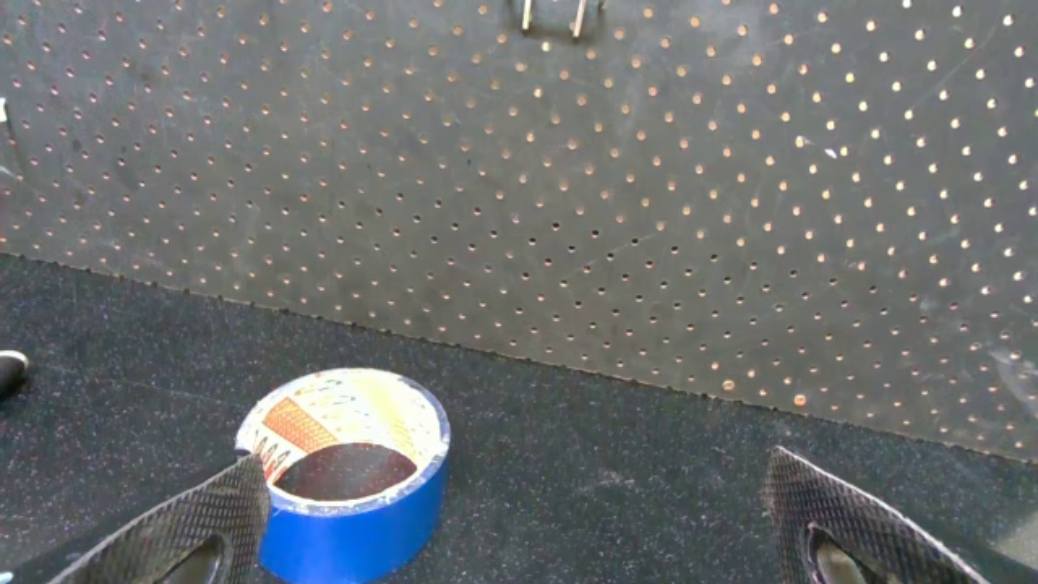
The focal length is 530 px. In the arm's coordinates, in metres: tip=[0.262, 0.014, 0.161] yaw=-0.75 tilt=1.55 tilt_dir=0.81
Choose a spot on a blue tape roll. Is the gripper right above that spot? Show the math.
Blue tape roll: pixel (346, 463)
Spot straight below the gripper: below the picture
Error right in the picture ≈ -0.068 m
Error up in the picture ≈ 0.130 m
Picture right, in the arm's axes = (cos(yaw), sin(yaw)) = (cos(-0.75), sin(-0.75)) = (0.732, -0.682)
Picture up, in the arm's axes = (-sin(yaw), cos(yaw)) = (0.682, 0.732)
Move = error right × picture right + error up × picture up = -0.068 × (0.732, -0.682) + 0.130 × (0.682, 0.732) = (0.039, 0.142) m
Target = tip + move = (0.262, 0.014) + (0.039, 0.142) = (0.301, 0.156) m
Length of the move = √(0.039² + 0.142²) = 0.147 m
Lined up (within 0.02 m)? 0.147 ≥ 0.02, so no
